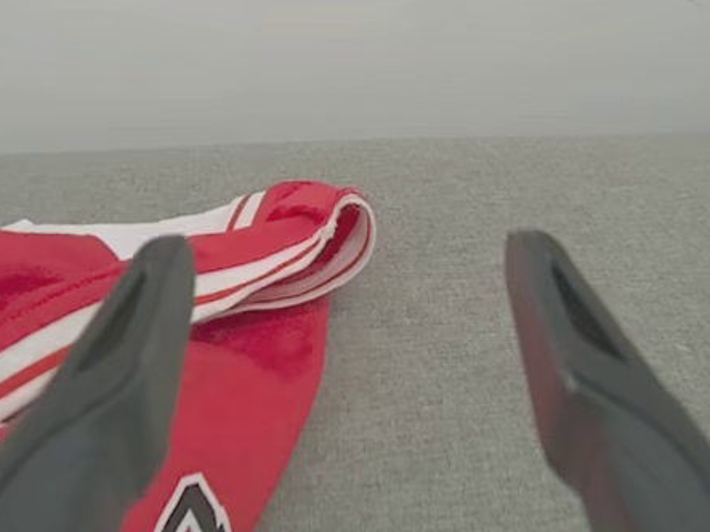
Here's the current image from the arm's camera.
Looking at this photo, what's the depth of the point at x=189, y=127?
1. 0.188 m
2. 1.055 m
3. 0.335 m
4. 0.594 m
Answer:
4
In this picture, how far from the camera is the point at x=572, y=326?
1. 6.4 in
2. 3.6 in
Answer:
2
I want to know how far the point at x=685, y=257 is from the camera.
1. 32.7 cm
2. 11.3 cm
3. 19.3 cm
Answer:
1
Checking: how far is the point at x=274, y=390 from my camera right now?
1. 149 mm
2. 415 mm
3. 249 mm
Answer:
3
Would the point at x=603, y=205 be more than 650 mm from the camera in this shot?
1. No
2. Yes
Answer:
1
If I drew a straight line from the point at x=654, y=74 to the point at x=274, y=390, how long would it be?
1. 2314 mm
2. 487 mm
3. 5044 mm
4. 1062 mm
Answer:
2
